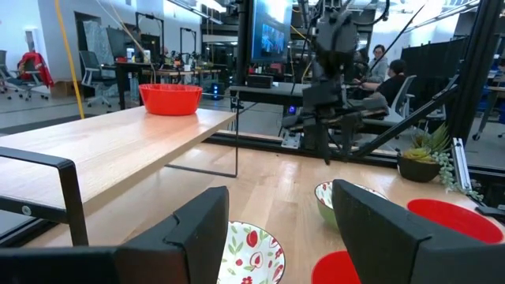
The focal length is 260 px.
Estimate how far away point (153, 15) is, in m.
4.524
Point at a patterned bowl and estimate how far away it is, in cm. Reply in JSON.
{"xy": [253, 263], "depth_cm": 30.8}
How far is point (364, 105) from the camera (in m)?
0.409
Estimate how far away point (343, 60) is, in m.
0.400
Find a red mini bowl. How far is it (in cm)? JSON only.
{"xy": [170, 99], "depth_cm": 44.3}
